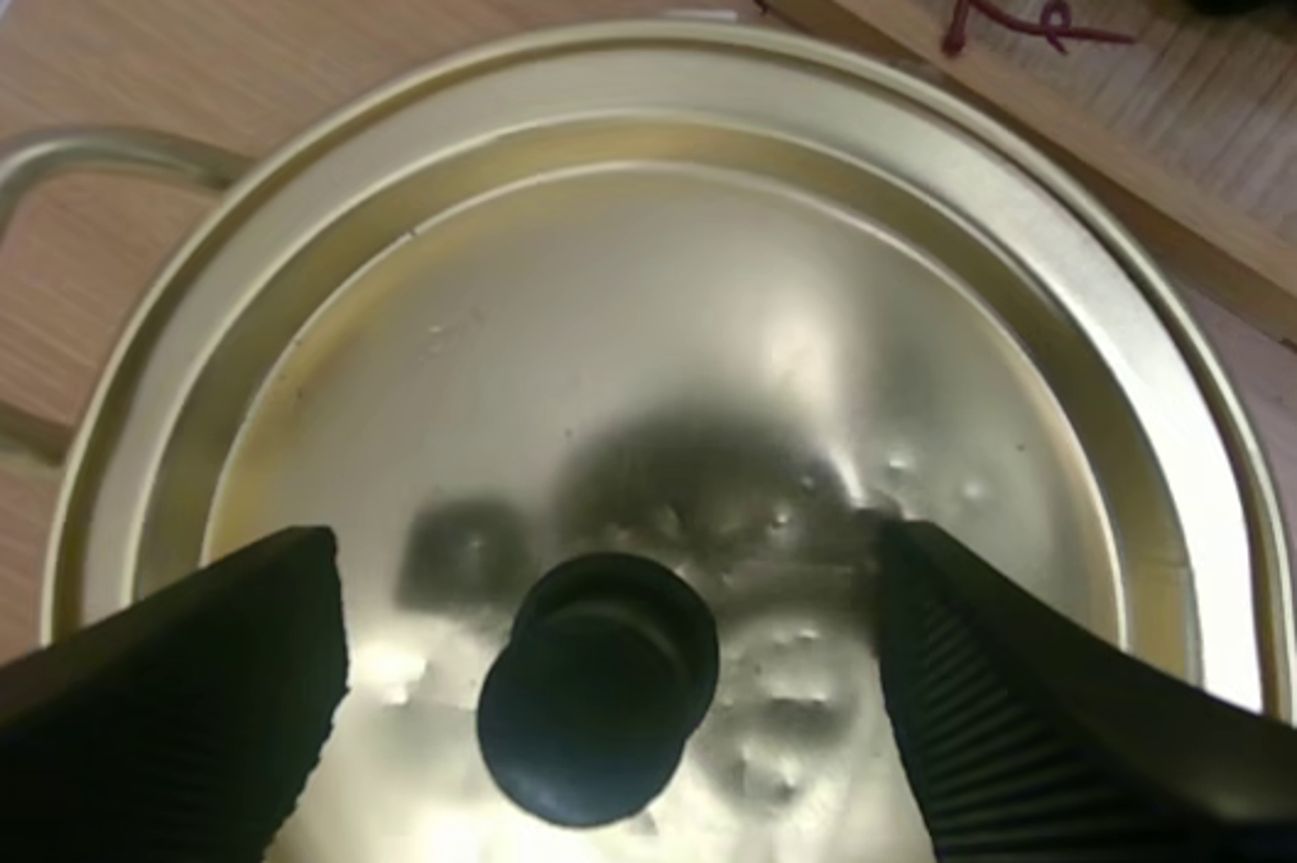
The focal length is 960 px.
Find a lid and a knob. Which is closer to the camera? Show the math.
Lid: at (646, 329), depth: about 13.4 cm
Knob: at (597, 690), depth: about 10.3 cm
Depths: 10.3 < 13.4
Closer: knob
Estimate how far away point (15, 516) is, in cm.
21.7
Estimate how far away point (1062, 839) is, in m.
0.07
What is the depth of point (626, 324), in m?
0.14
